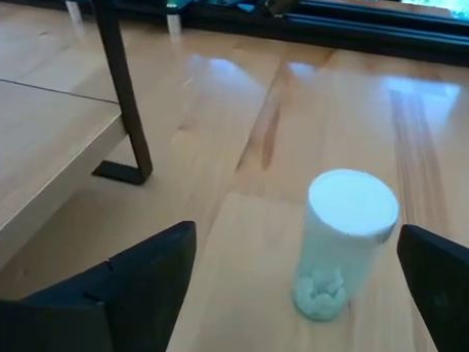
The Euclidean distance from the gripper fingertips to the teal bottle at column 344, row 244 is 2 centimeters.
